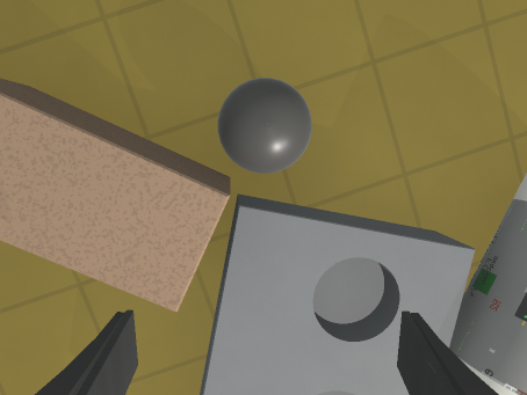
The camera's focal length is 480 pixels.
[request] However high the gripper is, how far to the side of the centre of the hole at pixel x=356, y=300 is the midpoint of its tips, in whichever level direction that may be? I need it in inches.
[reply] 1.8 inches
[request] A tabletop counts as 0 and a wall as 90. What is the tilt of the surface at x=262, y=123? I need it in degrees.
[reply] 7 deg
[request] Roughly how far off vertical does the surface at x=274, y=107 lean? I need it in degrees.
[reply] 68 deg
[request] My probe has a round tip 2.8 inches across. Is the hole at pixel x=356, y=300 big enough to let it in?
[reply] nope
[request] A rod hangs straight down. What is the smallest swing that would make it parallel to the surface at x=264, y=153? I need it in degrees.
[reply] 56 deg
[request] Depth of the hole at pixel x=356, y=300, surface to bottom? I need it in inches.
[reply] 0.9 inches
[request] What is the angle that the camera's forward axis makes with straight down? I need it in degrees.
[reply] 8 deg
